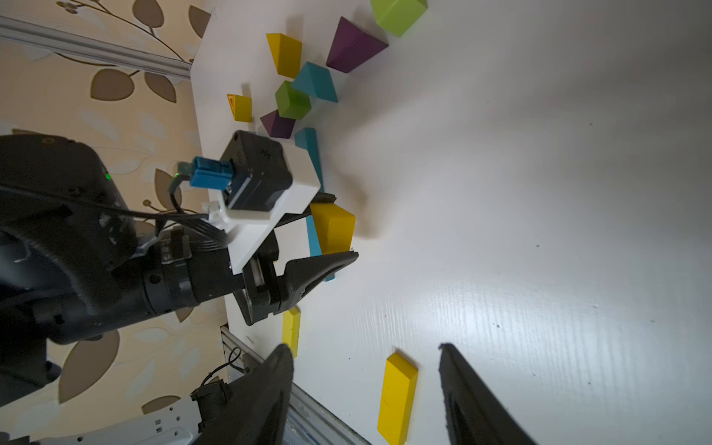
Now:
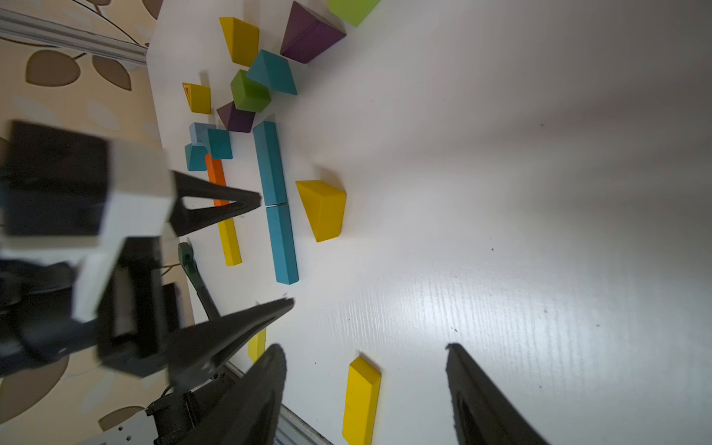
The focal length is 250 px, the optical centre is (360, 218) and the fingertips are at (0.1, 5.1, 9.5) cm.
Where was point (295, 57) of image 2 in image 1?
[339, 68]
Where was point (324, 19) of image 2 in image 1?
[368, 32]
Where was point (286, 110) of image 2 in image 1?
[326, 117]
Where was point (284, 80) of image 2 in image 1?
[326, 89]
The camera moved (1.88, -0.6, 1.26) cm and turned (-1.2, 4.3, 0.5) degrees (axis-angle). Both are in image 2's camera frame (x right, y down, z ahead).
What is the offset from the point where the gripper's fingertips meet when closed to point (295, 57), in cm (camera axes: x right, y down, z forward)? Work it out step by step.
In image 1: (339, 68)
Lens distortion: small
With the camera's turn undone = (339, 68) rotated by (1.2, -4.3, -0.5) degrees = (318, 60)
Parallax in x = 318 − 295 = 23 px
Pixels from centre = 318 − 360 = -42 px
Depth = (focal length × move right − pixels from centre × move ahead) ÷ parallax = (250 × 1.88 − (-42) × 1.26) ÷ 23 = (470 − (-52.92)) ÷ 23 = 522.92 ÷ 23 = 22.7 cm
Right of the camera ≈ -6.0 cm
Down from the camera ≈ -13.6 cm
From the fingertips = (right, down, depth) − fingertips = (-6.0, -13.6, 22.7) − (0.1, 5.1, 9.5) = (-6.1, -18.7, 13.2) cm
Between the fingers? no
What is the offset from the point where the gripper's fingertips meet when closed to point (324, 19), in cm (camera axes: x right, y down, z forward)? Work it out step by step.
In image 1: (368, 32)
Lens distortion: small
With the camera's turn undone = (368, 32) rotated by (1.2, -4.3, -0.5) degrees = (348, 24)
Parallax in x = 348 − 324 = 24 px
Pixels from centre = 348 − 360 = -12 px
Depth = (focal length × move right − pixels from centre × move ahead) ÷ parallax = (250 × 1.88 − (-12) × 1.26) ÷ 24 = (470 − (-15.12)) ÷ 24 = 485.12 ÷ 24 = 20.2 cm
Right of the camera ≈ -3.0 cm
Down from the camera ≈ -15.0 cm
From the fingertips = (right, down, depth) − fingertips = (-3.0, -15.0, 20.2) − (0.1, 5.1, 9.5) = (-3.1, -20.1, 10.7) cm
Between the fingers? no
